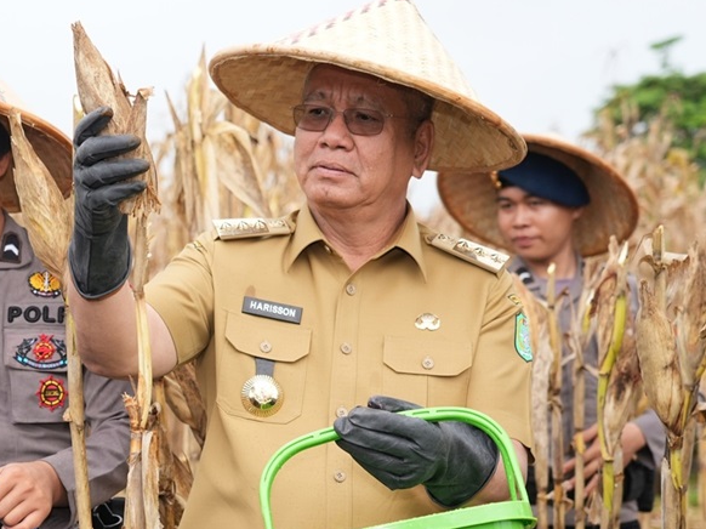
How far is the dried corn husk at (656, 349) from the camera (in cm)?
206.8
